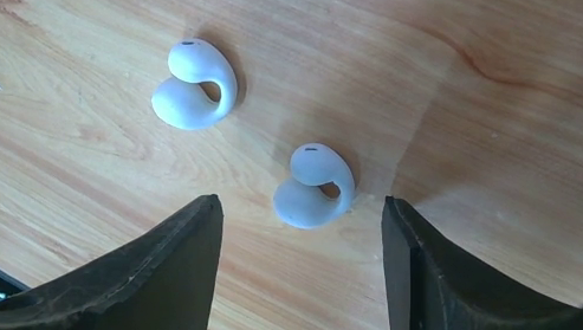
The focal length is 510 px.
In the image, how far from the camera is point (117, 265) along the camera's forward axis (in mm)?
95

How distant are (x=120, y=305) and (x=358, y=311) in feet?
0.422

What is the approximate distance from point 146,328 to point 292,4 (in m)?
0.083

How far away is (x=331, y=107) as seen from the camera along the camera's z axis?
0.465 ft

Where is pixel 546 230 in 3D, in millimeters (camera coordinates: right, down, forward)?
(69, 18, 134)

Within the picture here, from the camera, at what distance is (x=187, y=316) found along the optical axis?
0.370 ft

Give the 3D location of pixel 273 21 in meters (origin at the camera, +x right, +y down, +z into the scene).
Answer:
(-0.005, -0.038, 0.134)

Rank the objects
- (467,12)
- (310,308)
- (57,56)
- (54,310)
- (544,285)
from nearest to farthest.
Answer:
1. (54,310)
2. (467,12)
3. (544,285)
4. (57,56)
5. (310,308)

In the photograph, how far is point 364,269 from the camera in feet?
0.576

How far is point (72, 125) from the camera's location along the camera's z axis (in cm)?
20.2

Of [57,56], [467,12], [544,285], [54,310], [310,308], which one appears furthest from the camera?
[310,308]

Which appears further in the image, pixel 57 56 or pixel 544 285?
pixel 57 56

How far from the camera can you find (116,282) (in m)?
0.086

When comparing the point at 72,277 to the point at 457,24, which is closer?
the point at 72,277

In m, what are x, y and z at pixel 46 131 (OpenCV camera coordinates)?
(-0.100, -0.014, 0.212)

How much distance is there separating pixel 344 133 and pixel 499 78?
46 millimetres

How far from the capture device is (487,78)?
117 mm

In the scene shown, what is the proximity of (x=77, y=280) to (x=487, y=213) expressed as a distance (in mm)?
105

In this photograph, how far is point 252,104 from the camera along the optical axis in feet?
0.505

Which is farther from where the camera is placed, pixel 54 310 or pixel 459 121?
pixel 459 121

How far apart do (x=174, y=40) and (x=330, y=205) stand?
0.068 m

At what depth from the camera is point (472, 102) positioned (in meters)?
0.122

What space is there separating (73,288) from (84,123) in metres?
0.127
